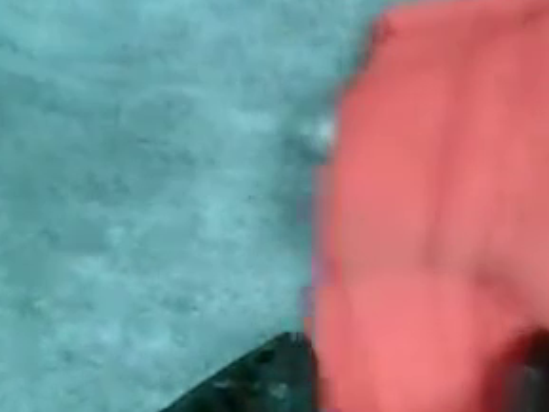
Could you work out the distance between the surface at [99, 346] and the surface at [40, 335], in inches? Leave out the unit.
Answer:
0.3
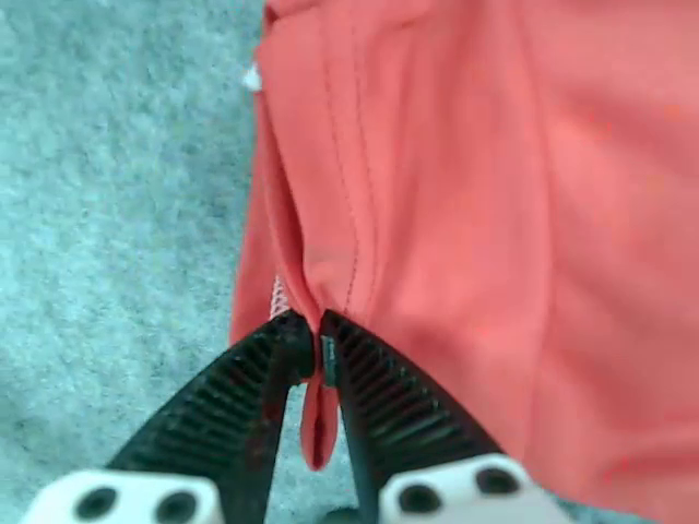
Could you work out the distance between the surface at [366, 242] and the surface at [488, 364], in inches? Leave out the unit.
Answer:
1.8
